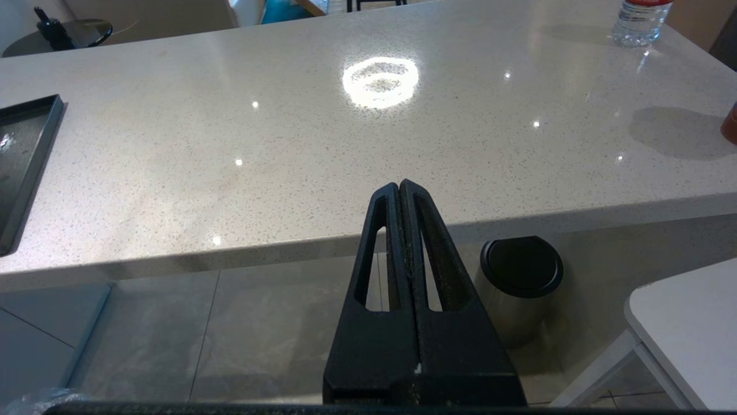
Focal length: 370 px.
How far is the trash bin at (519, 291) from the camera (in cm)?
89.2
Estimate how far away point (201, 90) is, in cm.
63.4
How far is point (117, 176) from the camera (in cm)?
50.6
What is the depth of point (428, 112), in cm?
52.6
